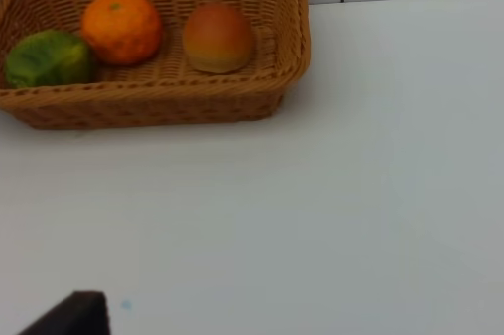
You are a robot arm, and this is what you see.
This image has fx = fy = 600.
How much does the wrist need to advance for the fingertips to be even with the tan basket @ 149,101? Use inches. Round it.
16 inches

sideways move needed to align with the tan basket @ 149,101? Use inches. Round it.
left: 5 inches

